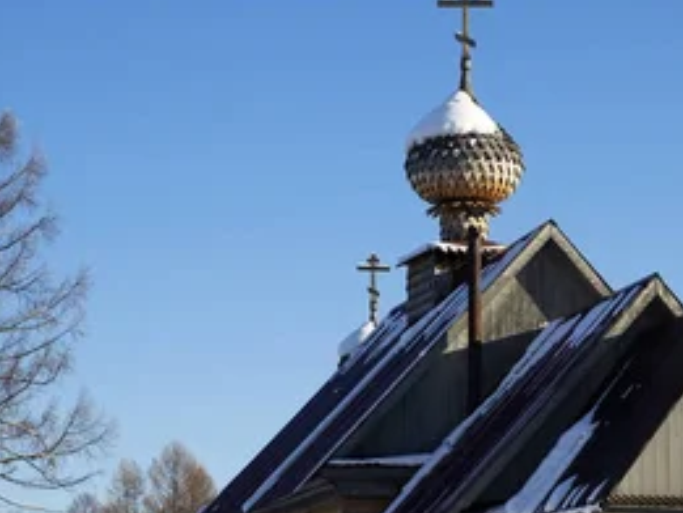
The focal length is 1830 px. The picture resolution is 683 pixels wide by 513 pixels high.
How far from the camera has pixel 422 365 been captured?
22.8 m

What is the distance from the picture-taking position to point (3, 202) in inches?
1251

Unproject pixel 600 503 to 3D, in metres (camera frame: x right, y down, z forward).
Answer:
(2.46, 2.35, 17.25)

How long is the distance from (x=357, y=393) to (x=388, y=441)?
2949 millimetres

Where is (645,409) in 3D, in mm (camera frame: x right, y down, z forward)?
(3077, 1551, 18408)

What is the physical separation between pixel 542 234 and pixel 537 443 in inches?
187

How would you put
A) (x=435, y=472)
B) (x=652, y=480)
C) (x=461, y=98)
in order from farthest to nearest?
1. (x=461, y=98)
2. (x=435, y=472)
3. (x=652, y=480)

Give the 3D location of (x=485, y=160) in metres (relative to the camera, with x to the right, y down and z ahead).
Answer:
(2.09, -1.38, 26.55)

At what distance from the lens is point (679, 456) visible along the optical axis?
17.9 m

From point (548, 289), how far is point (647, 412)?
5909 millimetres

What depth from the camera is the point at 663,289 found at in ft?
67.4

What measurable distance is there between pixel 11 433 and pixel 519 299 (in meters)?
11.3

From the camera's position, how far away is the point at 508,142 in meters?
26.9

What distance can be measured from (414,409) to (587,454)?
14.6 ft

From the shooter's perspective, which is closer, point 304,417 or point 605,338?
point 605,338

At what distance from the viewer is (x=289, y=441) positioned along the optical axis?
28039mm

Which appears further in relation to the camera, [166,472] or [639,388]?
[166,472]

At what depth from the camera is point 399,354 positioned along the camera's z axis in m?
25.5

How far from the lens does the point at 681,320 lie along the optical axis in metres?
19.8

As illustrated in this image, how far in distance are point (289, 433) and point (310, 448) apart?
13.0 ft

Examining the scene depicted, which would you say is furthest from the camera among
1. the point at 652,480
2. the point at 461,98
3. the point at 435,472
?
the point at 461,98

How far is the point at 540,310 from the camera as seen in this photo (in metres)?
23.9
